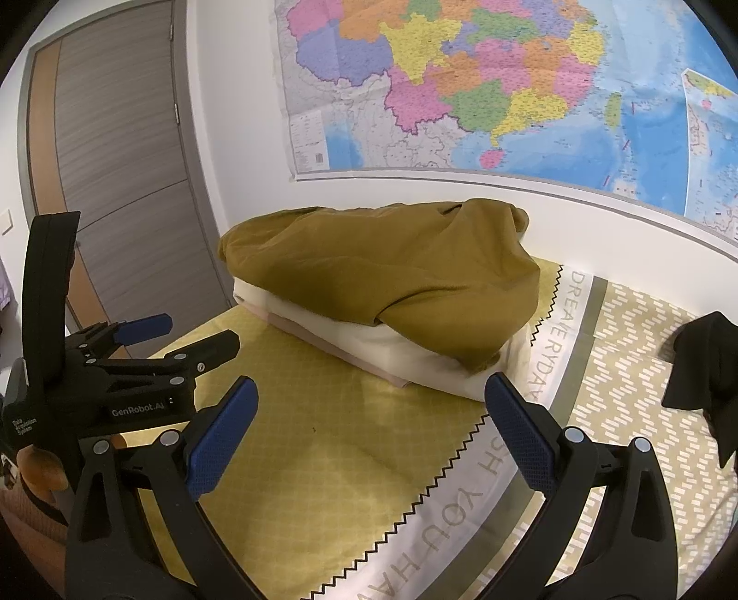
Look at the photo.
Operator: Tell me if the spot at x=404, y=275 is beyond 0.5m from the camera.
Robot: No
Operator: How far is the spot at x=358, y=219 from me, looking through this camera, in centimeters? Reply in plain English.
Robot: From the viewpoint of this photo, the spot at x=358, y=219 is 32.3cm away.
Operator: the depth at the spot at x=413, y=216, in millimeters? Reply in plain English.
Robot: The distance from the camera to the spot at x=413, y=216 is 296mm.
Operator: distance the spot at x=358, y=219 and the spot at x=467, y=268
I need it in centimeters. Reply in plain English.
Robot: Going straight from the spot at x=358, y=219 to the spot at x=467, y=268 covers 14.6cm.
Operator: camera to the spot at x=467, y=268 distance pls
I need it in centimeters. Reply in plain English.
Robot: From the lens, the spot at x=467, y=268 is about 23.8cm away.
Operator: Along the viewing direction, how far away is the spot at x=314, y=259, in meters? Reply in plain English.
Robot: From the viewpoint of this photo, the spot at x=314, y=259 is 0.297m away.
